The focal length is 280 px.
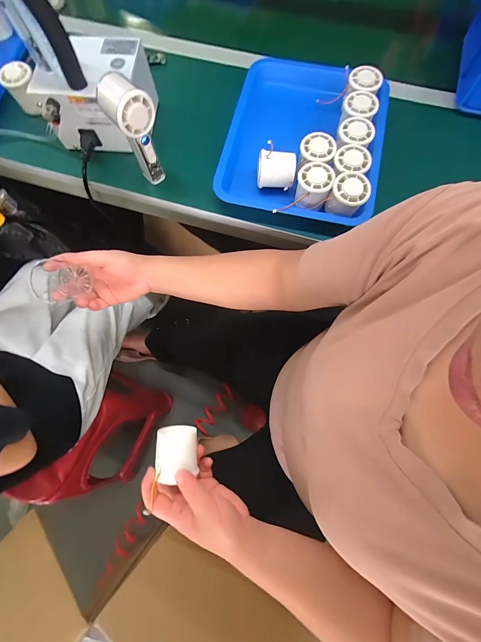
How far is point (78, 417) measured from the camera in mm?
595

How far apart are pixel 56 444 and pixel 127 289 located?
1.218 feet

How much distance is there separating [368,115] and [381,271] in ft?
1.157

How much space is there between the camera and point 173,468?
1.106ft

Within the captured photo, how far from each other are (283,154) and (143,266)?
286mm

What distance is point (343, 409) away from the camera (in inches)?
11.25

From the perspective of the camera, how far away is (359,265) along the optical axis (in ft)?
0.974

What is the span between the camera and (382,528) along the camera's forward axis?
8.86 inches

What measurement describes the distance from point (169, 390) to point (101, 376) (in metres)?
0.515

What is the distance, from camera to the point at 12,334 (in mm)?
659

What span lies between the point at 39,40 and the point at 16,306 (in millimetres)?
531

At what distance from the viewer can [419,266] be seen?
0.763ft

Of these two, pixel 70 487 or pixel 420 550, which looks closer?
pixel 420 550

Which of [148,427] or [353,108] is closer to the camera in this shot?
[353,108]

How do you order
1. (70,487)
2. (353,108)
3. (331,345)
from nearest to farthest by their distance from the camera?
(331,345), (353,108), (70,487)

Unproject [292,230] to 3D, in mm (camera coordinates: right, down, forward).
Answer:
(88, -153, 471)

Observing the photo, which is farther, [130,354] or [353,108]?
[130,354]

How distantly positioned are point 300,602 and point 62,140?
77.1 cm

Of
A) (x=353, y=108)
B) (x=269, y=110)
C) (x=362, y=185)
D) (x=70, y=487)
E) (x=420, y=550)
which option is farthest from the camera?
(x=70, y=487)

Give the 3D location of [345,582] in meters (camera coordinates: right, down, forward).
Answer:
(0.118, 0.294, 0.314)

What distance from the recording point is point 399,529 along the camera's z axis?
21.7cm

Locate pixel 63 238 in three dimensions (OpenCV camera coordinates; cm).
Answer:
(-47.3, -22.1, 74.3)

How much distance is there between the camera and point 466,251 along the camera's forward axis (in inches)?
8.26
